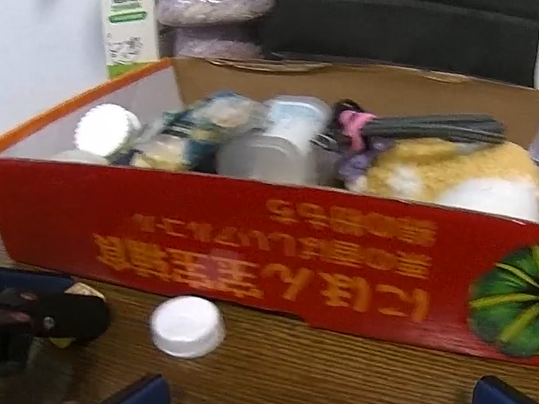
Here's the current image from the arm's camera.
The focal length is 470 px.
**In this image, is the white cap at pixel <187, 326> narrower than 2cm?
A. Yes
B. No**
B.

